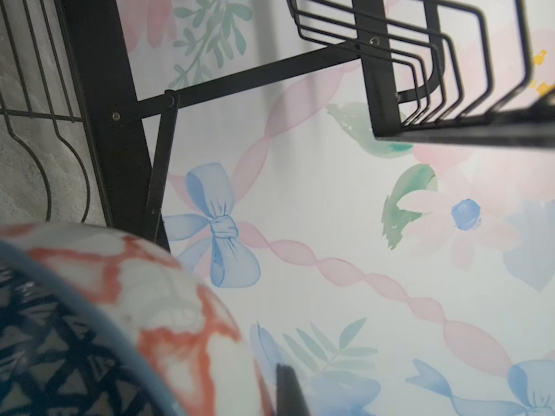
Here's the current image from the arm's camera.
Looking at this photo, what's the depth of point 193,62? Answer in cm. 33.1 centimetres
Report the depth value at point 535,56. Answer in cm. 30.6 centimetres
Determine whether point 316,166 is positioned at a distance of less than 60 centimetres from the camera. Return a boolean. true
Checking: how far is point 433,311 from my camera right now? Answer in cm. 38.2 centimetres
